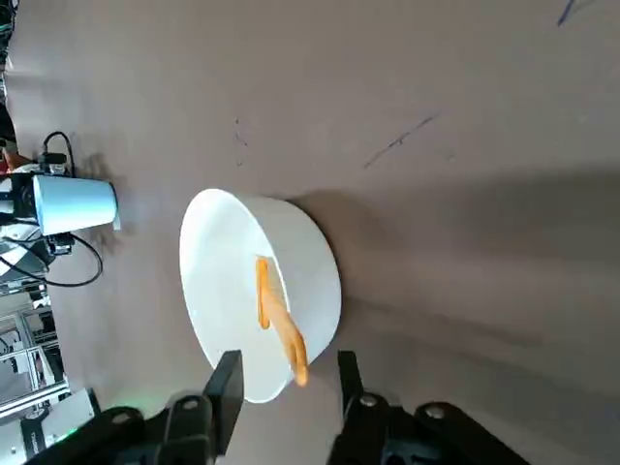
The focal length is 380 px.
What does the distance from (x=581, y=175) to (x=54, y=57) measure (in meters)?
0.81

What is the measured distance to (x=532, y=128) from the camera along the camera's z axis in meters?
0.12

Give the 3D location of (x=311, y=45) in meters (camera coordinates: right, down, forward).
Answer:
(0.000, -0.098, 0.194)

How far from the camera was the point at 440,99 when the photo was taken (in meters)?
0.15

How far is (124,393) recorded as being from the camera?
2.188ft

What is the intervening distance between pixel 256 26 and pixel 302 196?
0.352ft

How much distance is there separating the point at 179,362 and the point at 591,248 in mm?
410

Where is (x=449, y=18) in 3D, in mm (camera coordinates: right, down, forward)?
(52, -81, 139)

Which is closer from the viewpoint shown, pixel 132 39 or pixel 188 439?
pixel 188 439

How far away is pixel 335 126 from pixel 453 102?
0.209 feet

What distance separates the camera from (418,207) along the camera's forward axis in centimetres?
16.3

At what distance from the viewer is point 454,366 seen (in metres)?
0.16

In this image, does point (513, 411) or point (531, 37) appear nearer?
point (531, 37)

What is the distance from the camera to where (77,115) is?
59.8 cm

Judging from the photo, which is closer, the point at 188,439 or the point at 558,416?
the point at 188,439

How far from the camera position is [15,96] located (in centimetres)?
115.4

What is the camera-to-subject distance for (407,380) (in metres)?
0.18

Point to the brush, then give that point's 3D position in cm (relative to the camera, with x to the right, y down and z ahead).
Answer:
(276, 315), at (-1.6, 3.8, 17.6)
